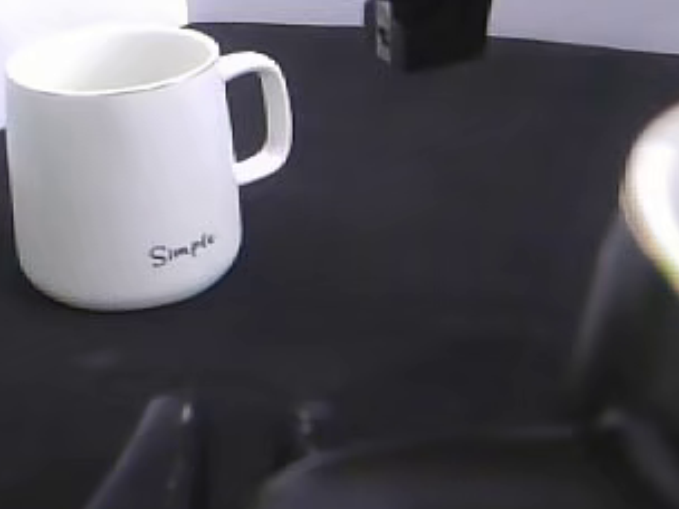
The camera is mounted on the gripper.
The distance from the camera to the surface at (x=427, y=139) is 21.6 inches.
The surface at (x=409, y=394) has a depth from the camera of 14.3 inches.
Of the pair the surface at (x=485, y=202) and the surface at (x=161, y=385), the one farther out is the surface at (x=485, y=202).
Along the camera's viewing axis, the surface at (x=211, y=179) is 16.2 inches out.
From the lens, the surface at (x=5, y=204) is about 19.3 inches away.
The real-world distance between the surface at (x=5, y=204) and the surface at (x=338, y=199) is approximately 6.0 inches.
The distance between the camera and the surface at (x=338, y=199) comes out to 19.3 inches.
